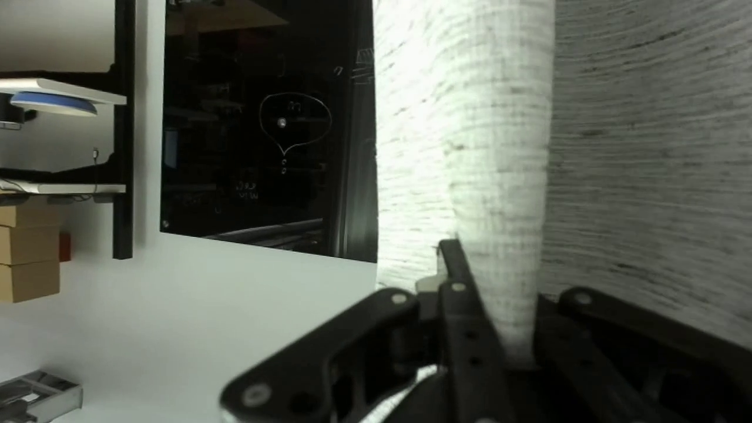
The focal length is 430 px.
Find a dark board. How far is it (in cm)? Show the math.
Location: (264, 123)
Edges: (268, 26), (268, 246)
Size in the image = 246 − 26 = 220 px
Real size ≈ 82.3 cm
Distance from the camera = focal length × real size ÷ size in the image = 430 × 82.3 ÷ 220 = 160.9 cm
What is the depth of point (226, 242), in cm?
171.9
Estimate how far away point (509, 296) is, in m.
0.120
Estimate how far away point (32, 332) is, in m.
2.123
